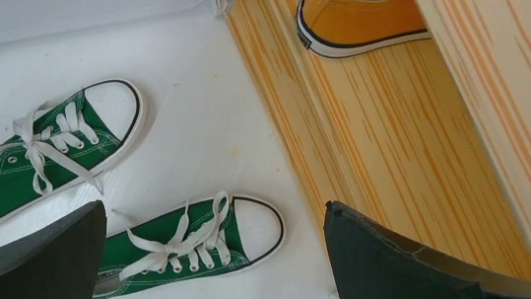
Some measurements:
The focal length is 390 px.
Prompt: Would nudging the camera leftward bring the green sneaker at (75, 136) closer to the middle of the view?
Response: yes

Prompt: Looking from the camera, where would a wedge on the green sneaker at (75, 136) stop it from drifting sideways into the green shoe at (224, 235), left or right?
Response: right

